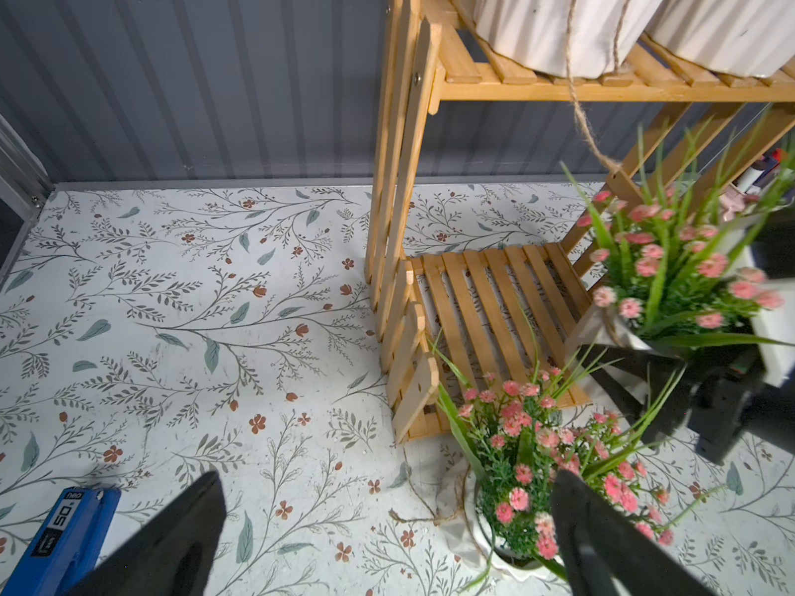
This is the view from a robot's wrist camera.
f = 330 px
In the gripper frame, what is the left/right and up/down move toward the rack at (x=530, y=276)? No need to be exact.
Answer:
Shift 19 cm right and 9 cm down.
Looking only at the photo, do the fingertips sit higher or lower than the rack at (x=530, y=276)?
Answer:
The fingertips are lower in the photo.
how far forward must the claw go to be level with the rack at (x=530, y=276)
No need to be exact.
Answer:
35 cm or so.
